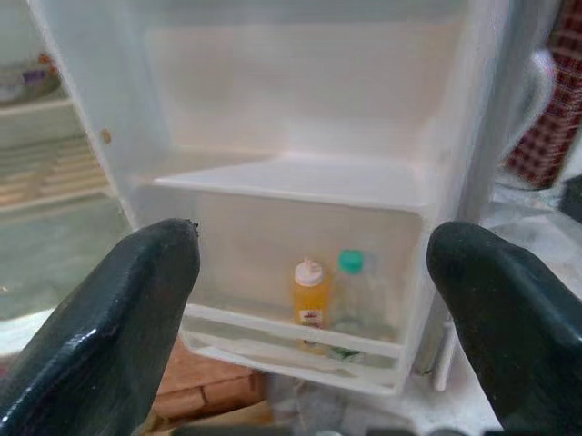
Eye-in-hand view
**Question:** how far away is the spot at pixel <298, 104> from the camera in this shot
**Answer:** 39.5 cm.

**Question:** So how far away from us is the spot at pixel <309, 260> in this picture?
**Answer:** 51.7 cm.

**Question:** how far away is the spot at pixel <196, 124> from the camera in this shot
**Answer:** 44.2 cm.

